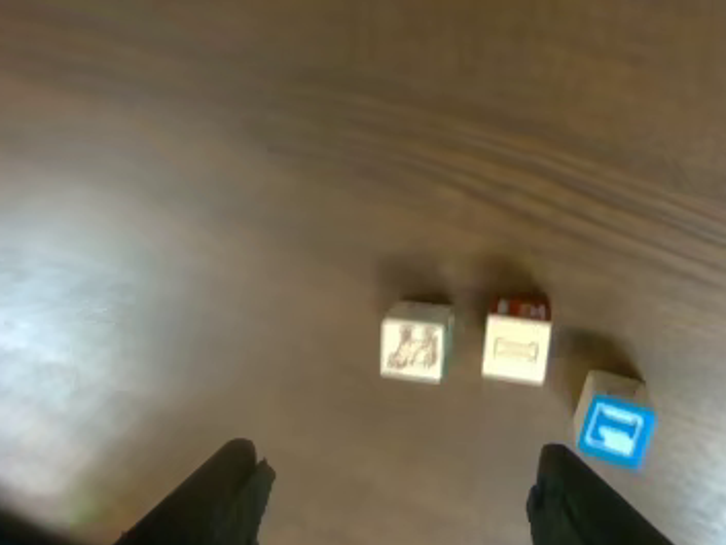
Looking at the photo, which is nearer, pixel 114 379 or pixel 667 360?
pixel 667 360

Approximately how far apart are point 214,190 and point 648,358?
24.4 cm

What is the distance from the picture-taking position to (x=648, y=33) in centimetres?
28.8

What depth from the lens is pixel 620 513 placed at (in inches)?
2.82

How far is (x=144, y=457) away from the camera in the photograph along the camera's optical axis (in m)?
0.43

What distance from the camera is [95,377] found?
42.7cm

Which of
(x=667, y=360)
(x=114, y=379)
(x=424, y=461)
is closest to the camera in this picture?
(x=667, y=360)

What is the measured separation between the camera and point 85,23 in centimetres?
36.3

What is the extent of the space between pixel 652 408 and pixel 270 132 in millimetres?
232

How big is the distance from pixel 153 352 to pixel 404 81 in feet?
0.72

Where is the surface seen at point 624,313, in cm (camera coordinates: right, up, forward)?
(12.9, -2.0, 32.6)

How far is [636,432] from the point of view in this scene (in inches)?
12.07

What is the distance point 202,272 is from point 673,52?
0.27 meters

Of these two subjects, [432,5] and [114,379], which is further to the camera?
[114,379]

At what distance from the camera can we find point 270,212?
363 mm

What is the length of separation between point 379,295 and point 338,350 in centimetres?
4.1

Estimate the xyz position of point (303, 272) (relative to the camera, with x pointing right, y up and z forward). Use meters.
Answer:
(-0.032, 0.000, 0.368)

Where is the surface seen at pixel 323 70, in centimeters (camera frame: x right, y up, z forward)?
(-1.9, 10.2, 33.4)

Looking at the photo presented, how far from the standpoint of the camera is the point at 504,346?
31.6 cm

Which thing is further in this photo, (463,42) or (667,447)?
(667,447)

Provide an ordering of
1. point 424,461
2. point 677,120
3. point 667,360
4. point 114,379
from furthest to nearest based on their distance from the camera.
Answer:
point 114,379 → point 424,461 → point 667,360 → point 677,120

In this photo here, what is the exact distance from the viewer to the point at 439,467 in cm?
37.7

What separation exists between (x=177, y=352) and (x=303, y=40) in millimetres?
197
